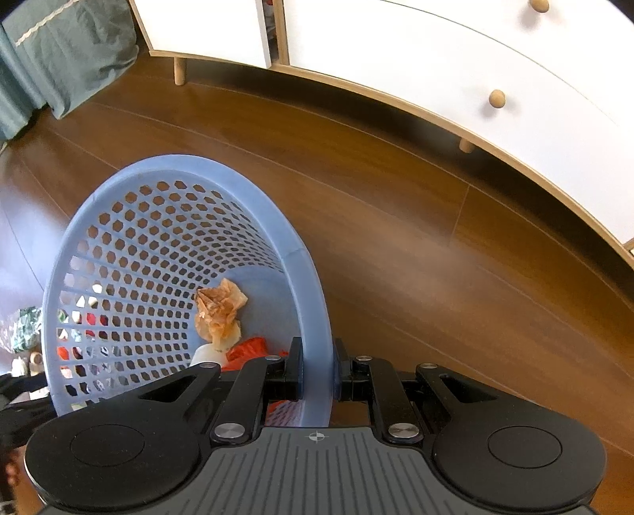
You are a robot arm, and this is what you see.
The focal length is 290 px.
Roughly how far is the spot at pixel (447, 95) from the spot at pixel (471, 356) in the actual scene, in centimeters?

Straight line: 35.5 cm.

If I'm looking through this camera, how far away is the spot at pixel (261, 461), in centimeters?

Maybe 4.9 cm.

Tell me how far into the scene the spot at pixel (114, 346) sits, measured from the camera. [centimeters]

The camera is 21.3 cm from the spot at pixel (114, 346).

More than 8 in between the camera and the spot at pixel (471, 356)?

yep

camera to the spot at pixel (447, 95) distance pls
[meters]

The spot at pixel (447, 95) sits about 0.306 m away.

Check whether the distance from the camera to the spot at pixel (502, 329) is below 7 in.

nope

